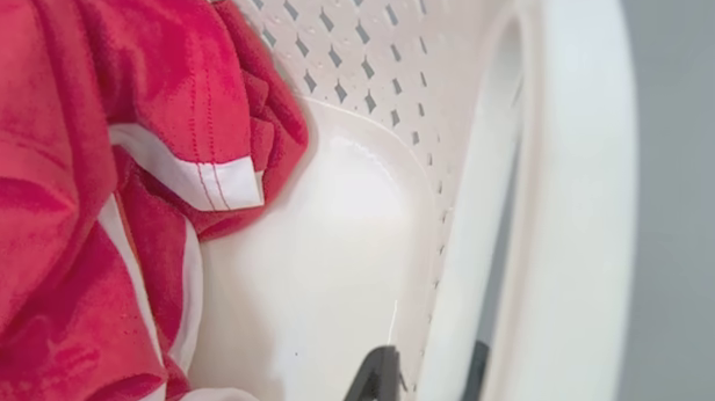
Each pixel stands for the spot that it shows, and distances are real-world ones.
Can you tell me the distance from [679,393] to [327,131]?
0.133m

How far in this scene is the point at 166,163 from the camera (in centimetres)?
16.1

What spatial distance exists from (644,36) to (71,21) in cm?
17.1

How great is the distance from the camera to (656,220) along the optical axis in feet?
0.576

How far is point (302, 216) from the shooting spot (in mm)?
171

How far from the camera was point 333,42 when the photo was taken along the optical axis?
0.148 m

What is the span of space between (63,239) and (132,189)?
0.026 meters

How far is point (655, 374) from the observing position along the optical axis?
164 mm

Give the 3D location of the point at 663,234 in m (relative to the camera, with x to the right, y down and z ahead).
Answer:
(0.099, 0.011, 0.174)

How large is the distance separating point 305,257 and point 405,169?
0.040 meters

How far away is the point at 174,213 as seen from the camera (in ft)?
0.540

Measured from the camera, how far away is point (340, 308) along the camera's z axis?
0.168 m

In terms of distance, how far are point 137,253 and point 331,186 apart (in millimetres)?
55

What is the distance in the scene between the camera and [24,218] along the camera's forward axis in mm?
136

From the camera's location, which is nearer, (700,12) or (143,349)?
(143,349)

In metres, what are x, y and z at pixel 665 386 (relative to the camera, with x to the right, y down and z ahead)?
(0.095, 0.057, 0.162)

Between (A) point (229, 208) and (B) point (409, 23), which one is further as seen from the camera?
(A) point (229, 208)

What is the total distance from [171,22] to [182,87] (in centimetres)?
1.7

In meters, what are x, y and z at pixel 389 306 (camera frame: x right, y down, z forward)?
(0.009, 0.031, 0.163)

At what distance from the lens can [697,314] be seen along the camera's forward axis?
165mm
